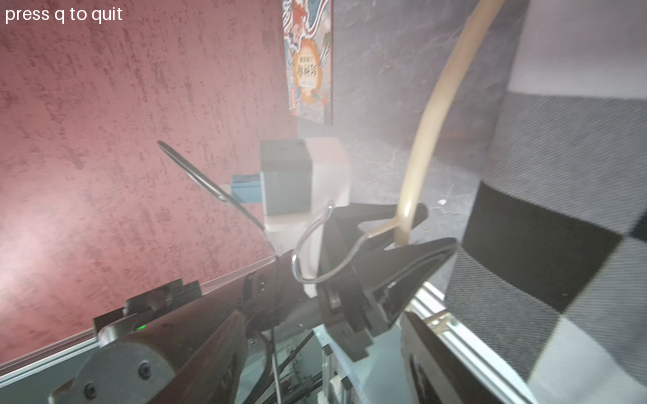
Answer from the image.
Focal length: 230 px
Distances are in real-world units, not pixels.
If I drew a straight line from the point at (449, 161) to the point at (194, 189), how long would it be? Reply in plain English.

Taking depth into account, the point at (449, 161) and the point at (194, 189) are 56.3 centimetres apart.

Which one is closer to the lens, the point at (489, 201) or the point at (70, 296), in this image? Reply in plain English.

Of the two, the point at (489, 201) and the point at (70, 296), the one nearest the camera is the point at (489, 201).

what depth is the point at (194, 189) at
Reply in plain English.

The range from the camera to the point at (194, 189) is 57.5 centimetres.

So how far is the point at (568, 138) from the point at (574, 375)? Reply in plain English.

The real-world distance between the point at (568, 138) and the point at (574, 375) is approximately 18.2 centimetres.

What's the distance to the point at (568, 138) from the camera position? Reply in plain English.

From the look of it, the point at (568, 138) is 15.8 centimetres from the camera.

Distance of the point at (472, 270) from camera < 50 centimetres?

Yep

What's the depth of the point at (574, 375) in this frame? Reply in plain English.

In camera coordinates, the point at (574, 375) has a depth of 18.6 centimetres.

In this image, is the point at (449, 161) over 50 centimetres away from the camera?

Nope

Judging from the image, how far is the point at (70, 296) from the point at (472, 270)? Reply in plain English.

As the crow flies, the point at (70, 296) to the point at (472, 270) is 81.2 centimetres.

